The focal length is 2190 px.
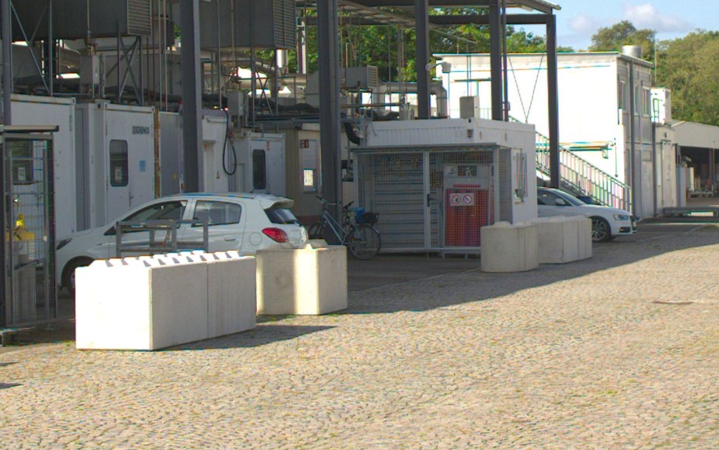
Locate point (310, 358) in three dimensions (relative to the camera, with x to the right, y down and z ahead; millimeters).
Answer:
(-456, 1236, 20531)

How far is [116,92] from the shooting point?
3931cm

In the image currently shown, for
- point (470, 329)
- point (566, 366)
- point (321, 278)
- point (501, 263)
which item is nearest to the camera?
point (566, 366)

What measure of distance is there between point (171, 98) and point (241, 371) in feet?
79.3

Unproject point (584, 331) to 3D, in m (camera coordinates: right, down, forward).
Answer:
(2.53, 1.18, 24.75)

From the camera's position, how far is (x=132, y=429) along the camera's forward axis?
1476 cm

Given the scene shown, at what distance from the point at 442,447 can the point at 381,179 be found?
31391 millimetres

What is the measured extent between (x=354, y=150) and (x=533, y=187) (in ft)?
12.5

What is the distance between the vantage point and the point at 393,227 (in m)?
44.0

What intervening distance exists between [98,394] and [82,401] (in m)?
0.59

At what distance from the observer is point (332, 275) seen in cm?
2680

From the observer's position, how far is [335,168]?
50656mm

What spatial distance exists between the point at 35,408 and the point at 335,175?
34549 millimetres

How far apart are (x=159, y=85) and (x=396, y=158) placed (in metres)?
7.08

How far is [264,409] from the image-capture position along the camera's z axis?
53.0ft

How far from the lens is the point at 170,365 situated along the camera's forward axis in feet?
64.6

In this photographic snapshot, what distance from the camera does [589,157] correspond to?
245 feet

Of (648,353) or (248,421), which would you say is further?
(648,353)

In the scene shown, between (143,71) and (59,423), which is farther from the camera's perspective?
(143,71)

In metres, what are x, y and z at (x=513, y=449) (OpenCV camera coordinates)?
(0.97, 1.39, 13.79)

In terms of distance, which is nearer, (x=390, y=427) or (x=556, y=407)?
(x=390, y=427)

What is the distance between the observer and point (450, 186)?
44666 millimetres

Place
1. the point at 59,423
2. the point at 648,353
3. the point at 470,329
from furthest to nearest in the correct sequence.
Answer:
the point at 470,329
the point at 648,353
the point at 59,423
